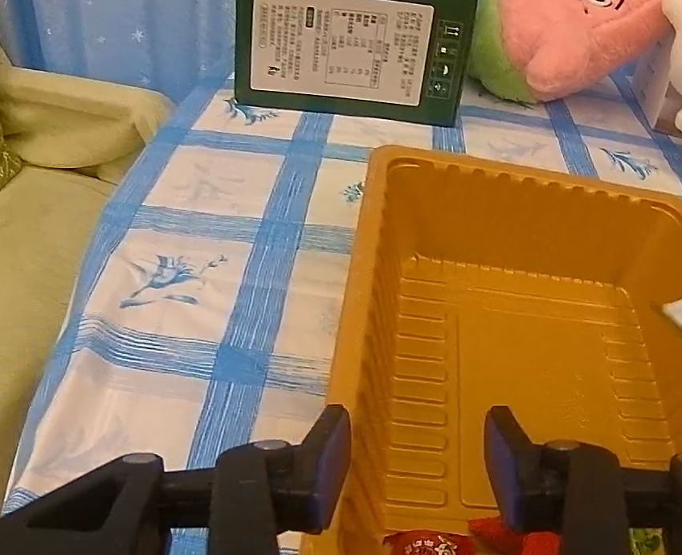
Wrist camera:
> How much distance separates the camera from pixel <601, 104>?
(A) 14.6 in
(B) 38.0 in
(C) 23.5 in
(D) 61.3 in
(C) 23.5 in
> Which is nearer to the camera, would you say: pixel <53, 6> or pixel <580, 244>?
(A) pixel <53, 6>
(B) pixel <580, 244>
(B) pixel <580, 244>
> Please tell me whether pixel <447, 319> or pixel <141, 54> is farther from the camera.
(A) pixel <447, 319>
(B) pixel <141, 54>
(B) pixel <141, 54>
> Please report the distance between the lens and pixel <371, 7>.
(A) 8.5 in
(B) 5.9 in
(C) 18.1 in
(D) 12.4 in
(C) 18.1 in
